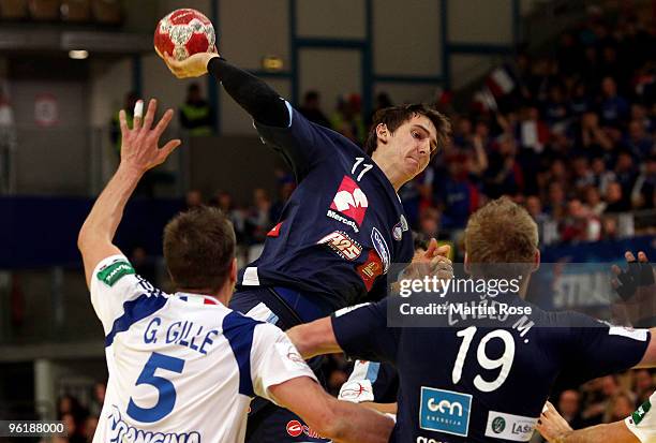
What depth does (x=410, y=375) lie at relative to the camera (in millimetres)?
4859

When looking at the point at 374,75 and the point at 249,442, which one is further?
the point at 374,75

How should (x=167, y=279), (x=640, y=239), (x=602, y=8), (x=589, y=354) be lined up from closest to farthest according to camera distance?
(x=589, y=354) < (x=640, y=239) < (x=167, y=279) < (x=602, y=8)

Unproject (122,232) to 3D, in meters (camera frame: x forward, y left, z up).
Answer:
(20.81, 3.49, -0.18)

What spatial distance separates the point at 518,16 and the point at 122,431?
25.8 m

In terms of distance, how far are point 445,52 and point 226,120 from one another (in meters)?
6.01

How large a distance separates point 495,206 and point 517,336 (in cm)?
57

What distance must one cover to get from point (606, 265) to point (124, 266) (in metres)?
9.33

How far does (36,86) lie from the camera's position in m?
26.3

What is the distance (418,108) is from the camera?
23.4 feet

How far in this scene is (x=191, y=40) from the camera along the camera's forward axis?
21.1ft

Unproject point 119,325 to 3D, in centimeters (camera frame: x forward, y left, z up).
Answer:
(507, 86, -43)

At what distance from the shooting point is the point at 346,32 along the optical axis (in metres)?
28.5

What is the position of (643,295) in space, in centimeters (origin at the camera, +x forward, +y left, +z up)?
(555, -143, -34)

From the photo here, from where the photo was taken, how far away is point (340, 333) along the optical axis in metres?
4.85

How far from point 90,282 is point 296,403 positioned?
107 cm

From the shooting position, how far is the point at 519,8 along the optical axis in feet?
97.3

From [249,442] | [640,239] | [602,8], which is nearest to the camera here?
[249,442]

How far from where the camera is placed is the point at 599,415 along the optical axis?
1317 cm

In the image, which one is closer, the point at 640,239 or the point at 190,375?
the point at 190,375

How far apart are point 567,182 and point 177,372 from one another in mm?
15576

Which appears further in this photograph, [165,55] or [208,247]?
[165,55]

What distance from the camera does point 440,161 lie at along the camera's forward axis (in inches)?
885
